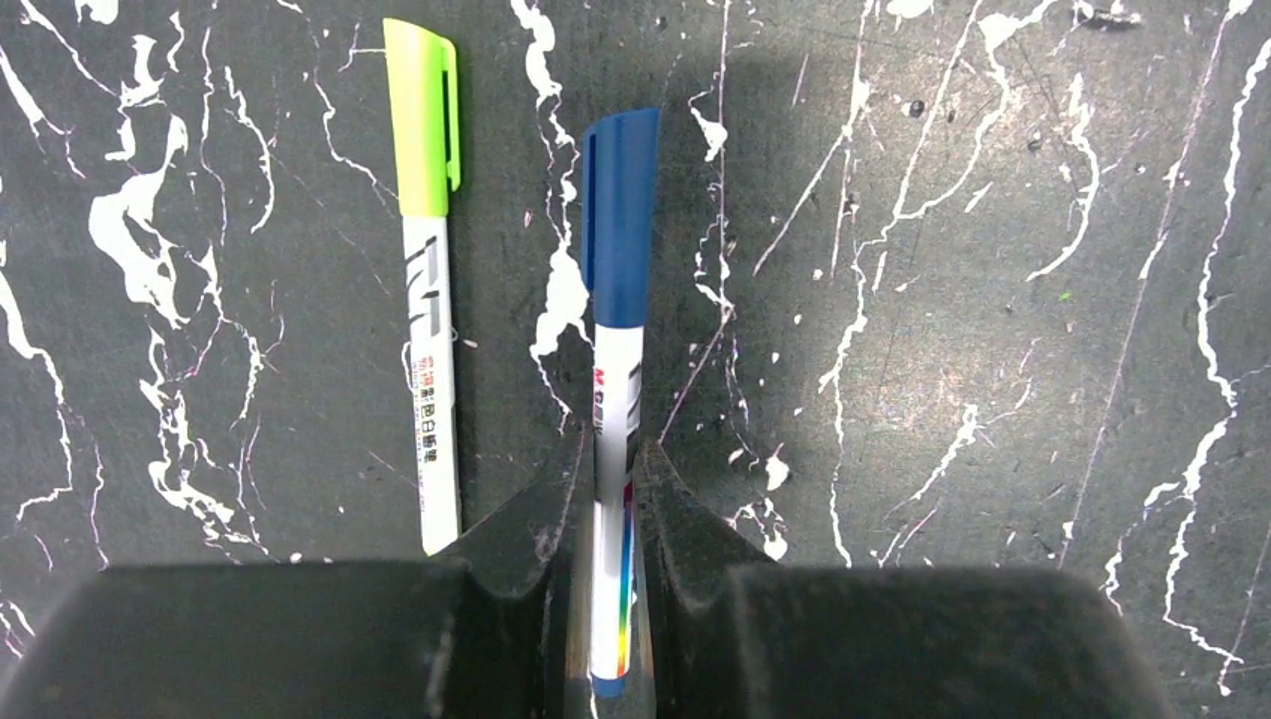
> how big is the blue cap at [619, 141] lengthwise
Roughly 4.1cm
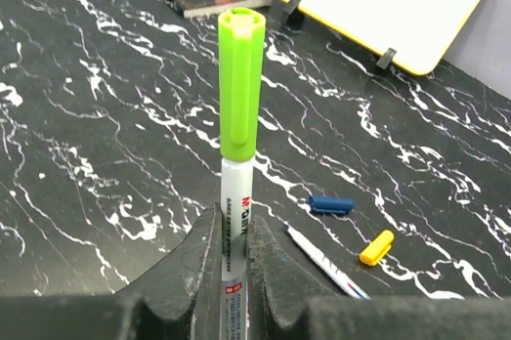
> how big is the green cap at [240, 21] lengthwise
Roughly 4.2cm
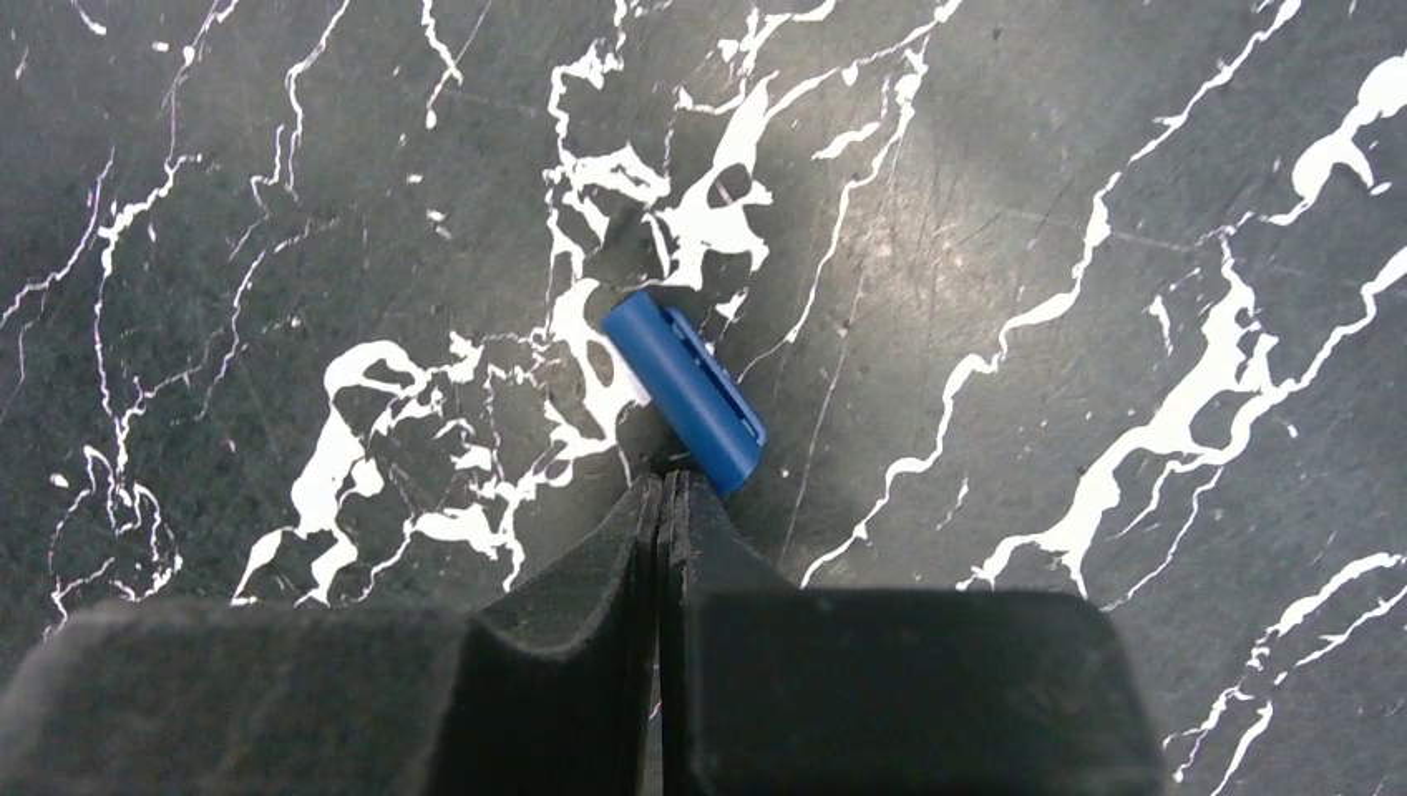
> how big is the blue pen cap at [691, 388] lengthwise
Roughly 4.0cm
